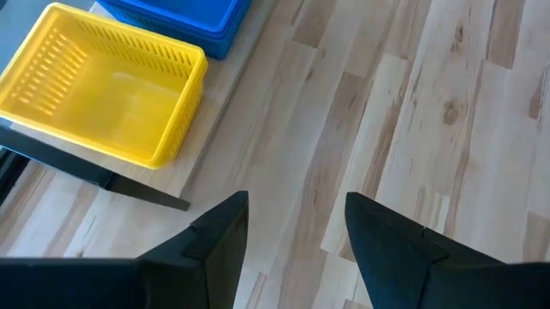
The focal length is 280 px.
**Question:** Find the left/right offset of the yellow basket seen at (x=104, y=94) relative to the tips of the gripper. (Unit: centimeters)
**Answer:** 20.5 centimeters left

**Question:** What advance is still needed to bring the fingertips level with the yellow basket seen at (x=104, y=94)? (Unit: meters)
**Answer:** about 0.218 meters

